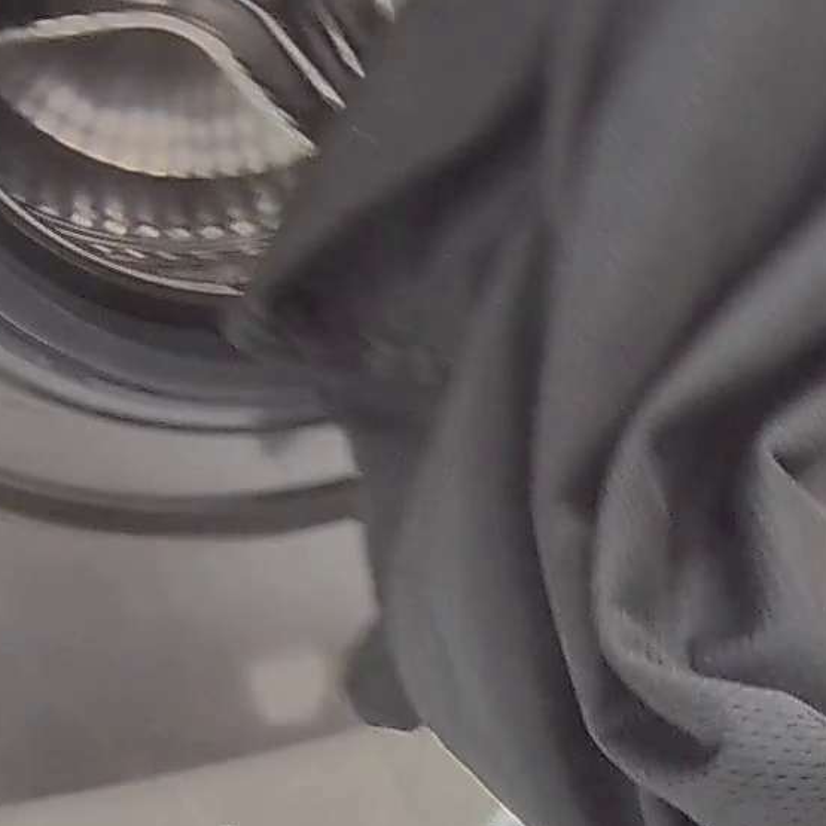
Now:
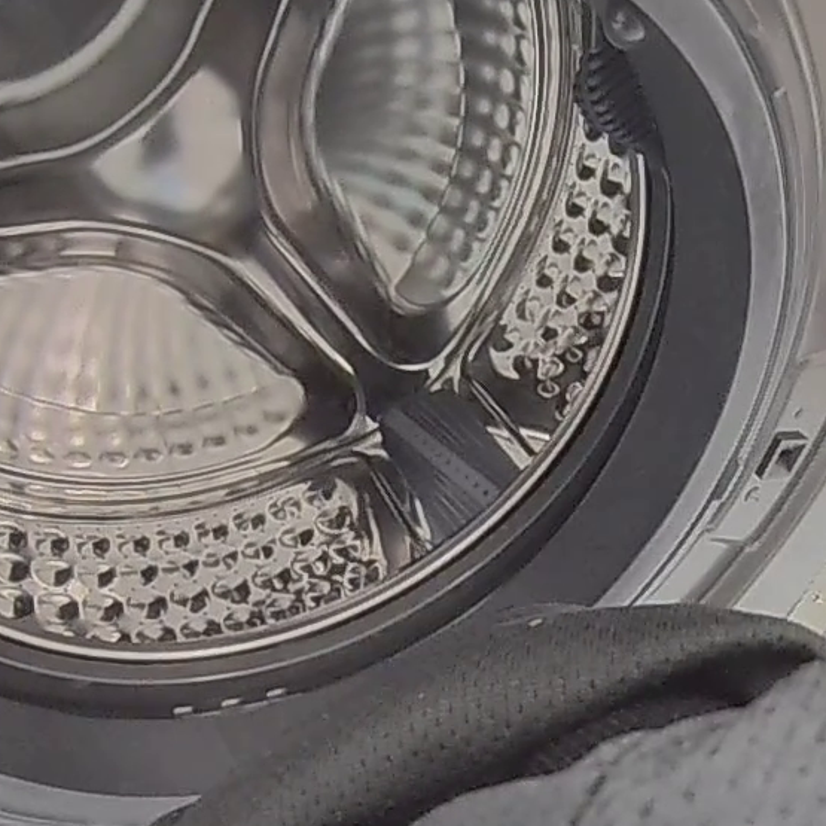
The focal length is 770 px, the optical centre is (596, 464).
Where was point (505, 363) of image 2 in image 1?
hidden
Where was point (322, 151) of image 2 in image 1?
out of view
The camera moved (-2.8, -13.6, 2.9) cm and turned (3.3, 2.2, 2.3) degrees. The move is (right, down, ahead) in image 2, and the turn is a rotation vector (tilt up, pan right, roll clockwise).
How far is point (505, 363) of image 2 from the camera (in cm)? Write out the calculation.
In image 1: hidden, so can't triangulate
Depth by eye ≈ 54.5 cm
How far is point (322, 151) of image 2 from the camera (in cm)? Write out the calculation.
In image 1: out of view, so can't triangulate
Depth by eye ≈ 41.0 cm
